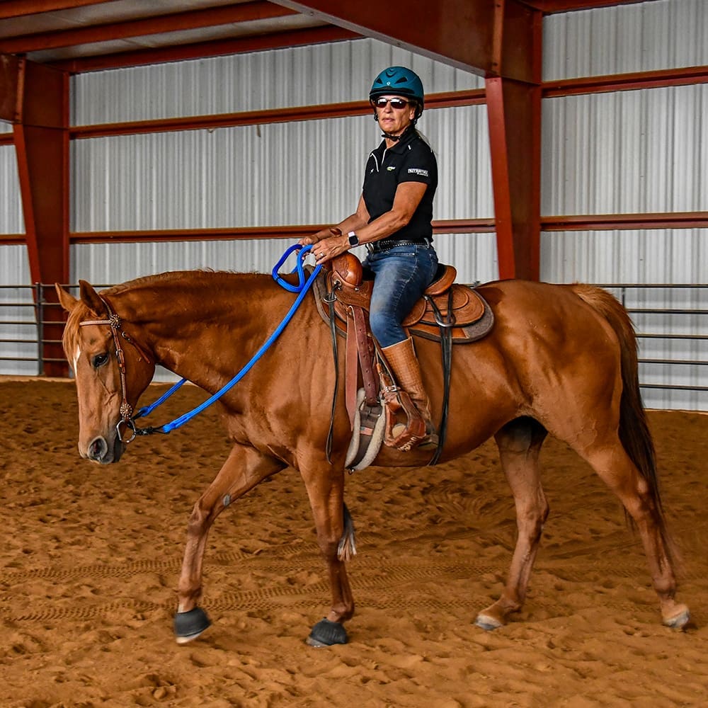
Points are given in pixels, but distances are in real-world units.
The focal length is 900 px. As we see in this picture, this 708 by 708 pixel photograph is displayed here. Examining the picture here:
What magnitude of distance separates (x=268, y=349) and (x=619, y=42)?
8.61 meters

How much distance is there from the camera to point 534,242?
1152 centimetres

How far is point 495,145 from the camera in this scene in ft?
36.1

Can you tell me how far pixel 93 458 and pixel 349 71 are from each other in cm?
1004

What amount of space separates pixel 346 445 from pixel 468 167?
869 centimetres

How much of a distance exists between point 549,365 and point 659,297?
7.26 m

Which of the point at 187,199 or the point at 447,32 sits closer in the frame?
the point at 447,32

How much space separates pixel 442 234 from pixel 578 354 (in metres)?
8.09

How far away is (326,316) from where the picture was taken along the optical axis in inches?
160

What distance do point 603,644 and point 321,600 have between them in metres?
1.41

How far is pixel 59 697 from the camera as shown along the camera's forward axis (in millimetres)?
3350

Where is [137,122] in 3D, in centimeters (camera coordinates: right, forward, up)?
(-345, 1439, 368)

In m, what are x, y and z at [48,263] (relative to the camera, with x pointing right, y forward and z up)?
(-5.01, 14.80, 1.49)

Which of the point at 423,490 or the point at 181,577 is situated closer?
the point at 181,577

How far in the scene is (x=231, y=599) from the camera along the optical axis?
15.0 ft

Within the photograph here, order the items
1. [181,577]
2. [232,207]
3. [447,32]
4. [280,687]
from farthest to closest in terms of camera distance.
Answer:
1. [232,207]
2. [447,32]
3. [181,577]
4. [280,687]

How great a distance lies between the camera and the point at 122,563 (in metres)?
5.23

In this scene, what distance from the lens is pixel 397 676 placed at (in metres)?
3.55

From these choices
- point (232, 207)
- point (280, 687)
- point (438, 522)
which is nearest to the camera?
point (280, 687)

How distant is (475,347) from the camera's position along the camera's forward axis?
4.29 metres

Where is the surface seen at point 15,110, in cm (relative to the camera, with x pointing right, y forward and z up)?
(-533, 1421, 384)

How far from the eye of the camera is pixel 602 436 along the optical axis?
14.2 feet

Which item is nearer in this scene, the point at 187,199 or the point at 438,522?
the point at 438,522
